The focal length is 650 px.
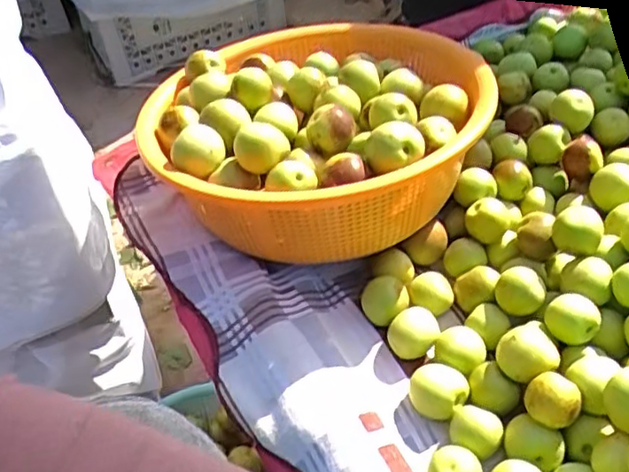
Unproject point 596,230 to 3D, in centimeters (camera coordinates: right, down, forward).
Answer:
(19.0, -0.4, 43.6)

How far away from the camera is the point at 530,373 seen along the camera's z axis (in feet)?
1.293

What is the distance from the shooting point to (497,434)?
1.279ft

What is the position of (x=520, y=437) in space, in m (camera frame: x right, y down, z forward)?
(0.123, 0.120, 0.385)

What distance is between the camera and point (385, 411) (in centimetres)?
41.7

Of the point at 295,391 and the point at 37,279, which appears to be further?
the point at 37,279

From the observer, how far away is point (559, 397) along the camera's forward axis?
1.212 feet

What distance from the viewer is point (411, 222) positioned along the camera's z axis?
1.493ft

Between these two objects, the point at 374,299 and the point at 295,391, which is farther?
the point at 374,299

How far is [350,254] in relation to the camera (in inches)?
18.25

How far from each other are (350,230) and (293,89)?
0.129 metres

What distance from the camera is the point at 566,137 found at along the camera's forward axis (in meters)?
0.534

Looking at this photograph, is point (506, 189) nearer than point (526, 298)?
No

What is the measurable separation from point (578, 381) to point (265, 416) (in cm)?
19.2

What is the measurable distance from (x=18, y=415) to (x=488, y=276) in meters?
0.324

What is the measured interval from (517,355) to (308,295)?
156 millimetres

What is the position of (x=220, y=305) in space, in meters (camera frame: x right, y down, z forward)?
(-0.068, 0.050, 0.464)

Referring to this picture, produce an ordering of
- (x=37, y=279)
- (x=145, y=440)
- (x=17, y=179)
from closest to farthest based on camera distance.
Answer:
(x=145, y=440) < (x=17, y=179) < (x=37, y=279)

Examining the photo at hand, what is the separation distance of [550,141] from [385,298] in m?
0.203

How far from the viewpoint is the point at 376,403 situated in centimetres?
41.7

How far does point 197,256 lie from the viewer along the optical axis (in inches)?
19.31

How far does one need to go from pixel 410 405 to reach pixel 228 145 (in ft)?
0.702

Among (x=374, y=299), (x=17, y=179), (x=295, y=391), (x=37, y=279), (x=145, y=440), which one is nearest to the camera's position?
(x=145, y=440)
